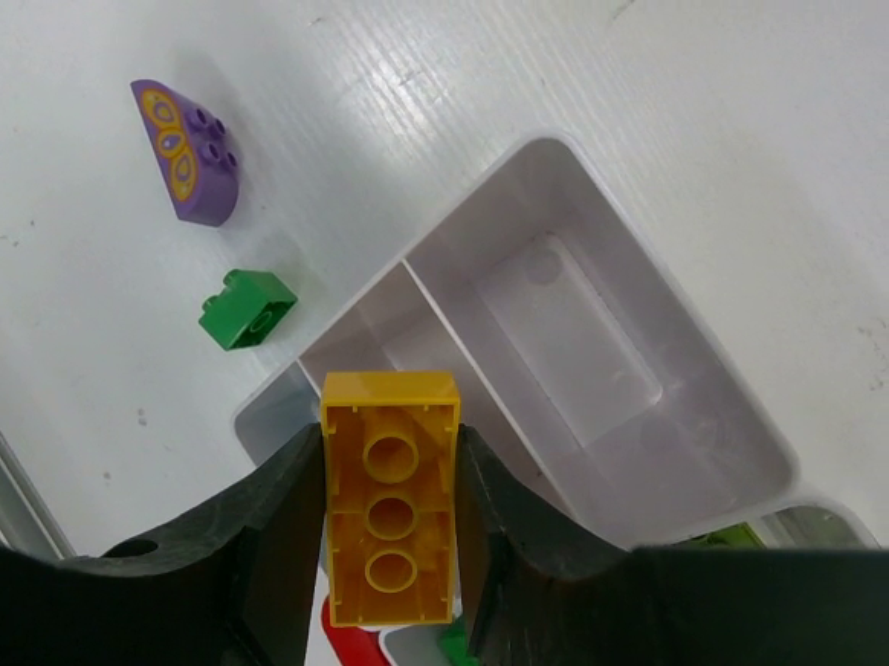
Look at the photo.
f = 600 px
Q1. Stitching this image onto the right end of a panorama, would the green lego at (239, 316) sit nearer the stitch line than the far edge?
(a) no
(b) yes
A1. b

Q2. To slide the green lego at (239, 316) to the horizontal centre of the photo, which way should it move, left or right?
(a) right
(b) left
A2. a

